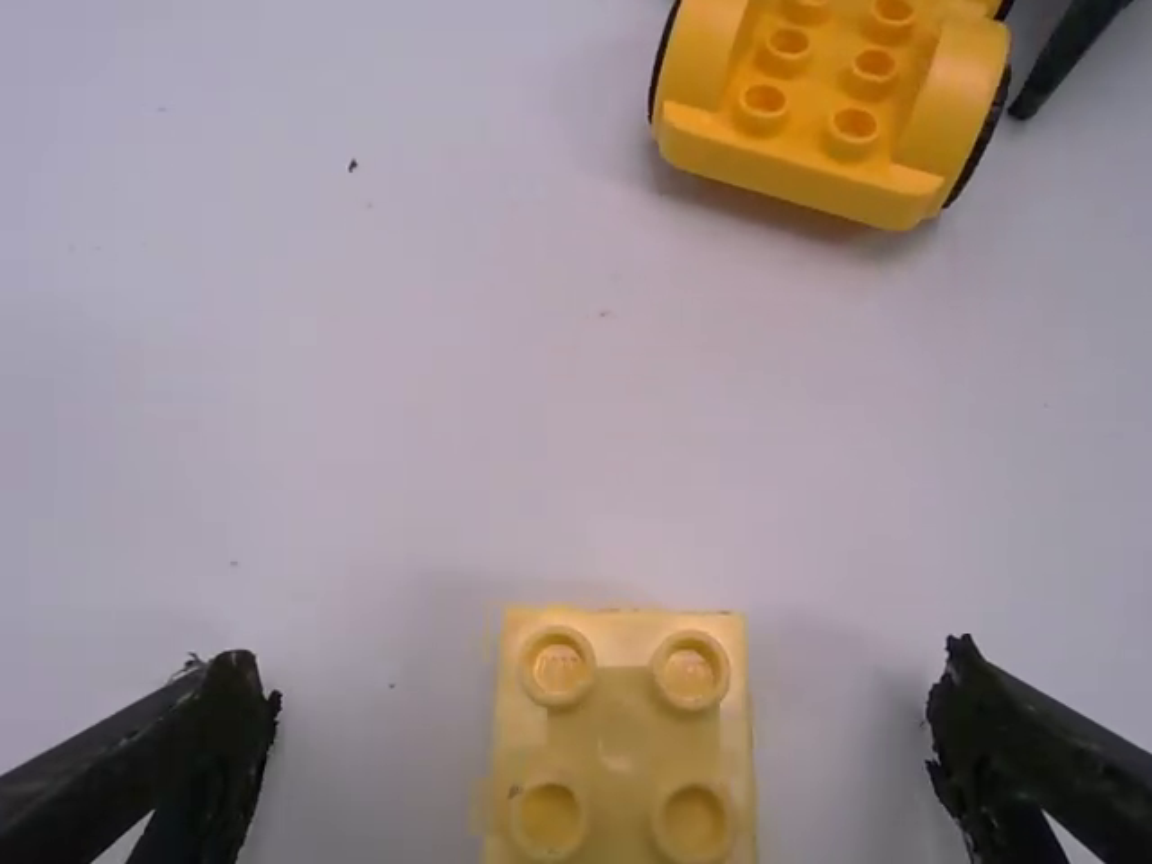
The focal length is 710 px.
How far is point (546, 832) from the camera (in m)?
0.081
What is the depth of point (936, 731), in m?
0.095
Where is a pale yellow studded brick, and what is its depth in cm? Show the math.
Pixel: (621, 756)
Edges: (494, 734), (751, 734)
Span in the image = 751 - 494 = 257 px
Physical span ≈ 3.2 cm
Depth = focal length · physical span / span in the image = 710 · 3.2 / 257 = 8.8 cm
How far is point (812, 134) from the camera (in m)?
0.123
